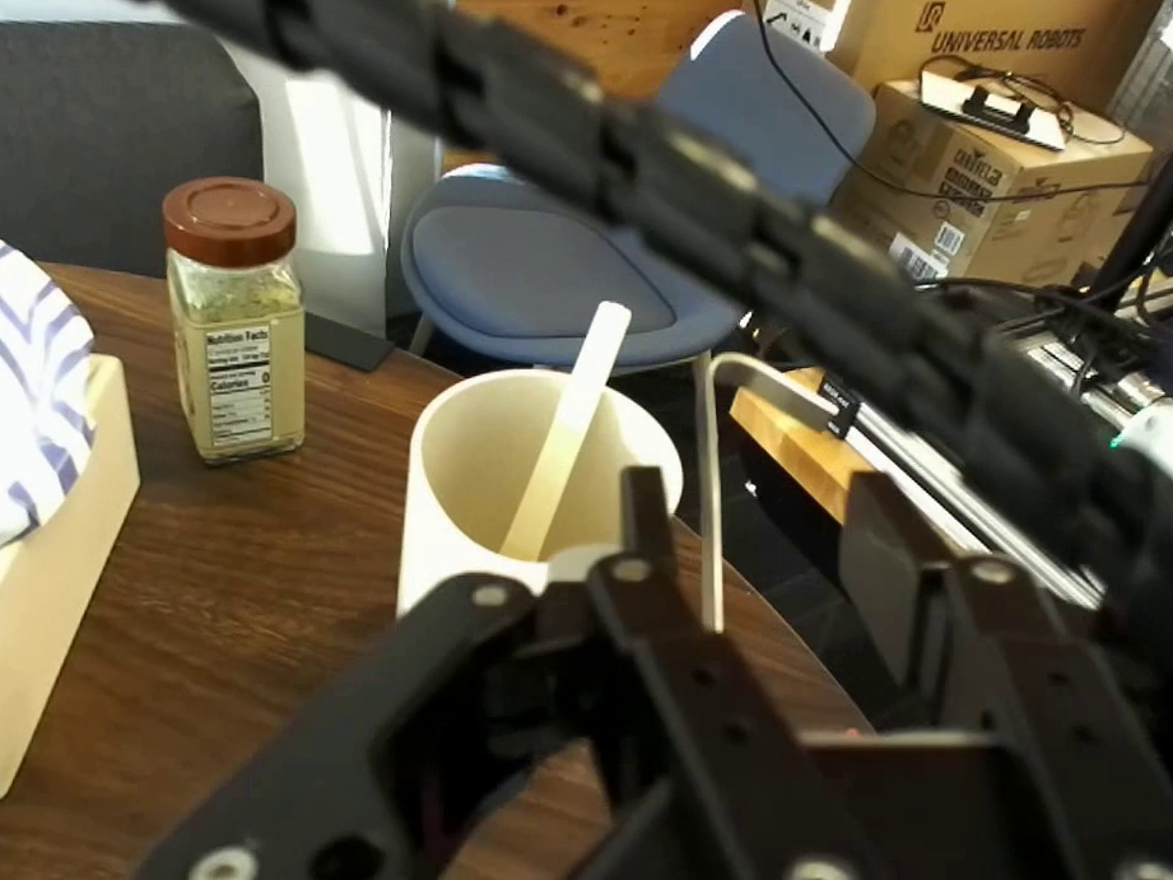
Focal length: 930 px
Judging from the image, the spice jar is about 11 cm long.
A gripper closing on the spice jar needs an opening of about 4 cm.
